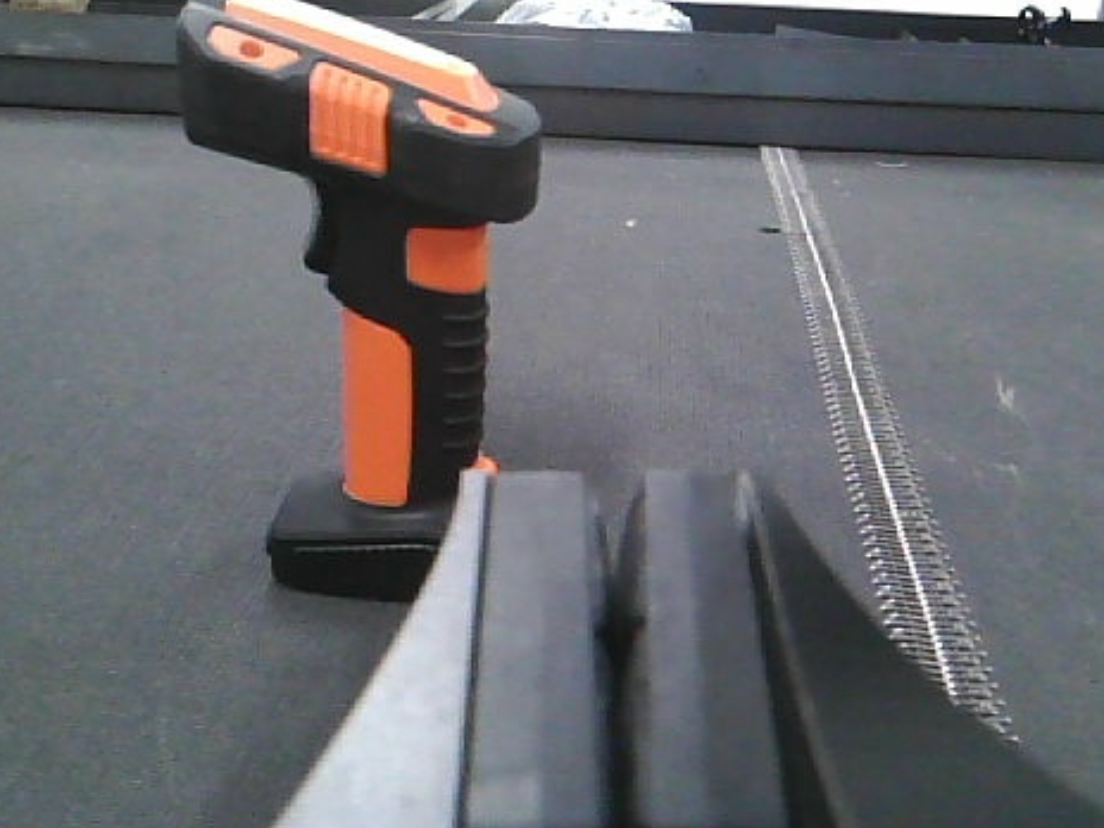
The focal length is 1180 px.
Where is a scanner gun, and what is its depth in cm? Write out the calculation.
Pixel: (396, 300)
Endpoints: (359, 22), (359, 596)
Size in the image = 596 - 22 = 574 px
True size ≈ 17.7 cm
Depth = focal length × true size / size in the image = 1180 × 17.7 / 574 = 36.4 cm
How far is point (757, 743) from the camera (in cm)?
8.5
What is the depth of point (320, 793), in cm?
7.7
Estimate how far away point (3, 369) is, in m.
0.517
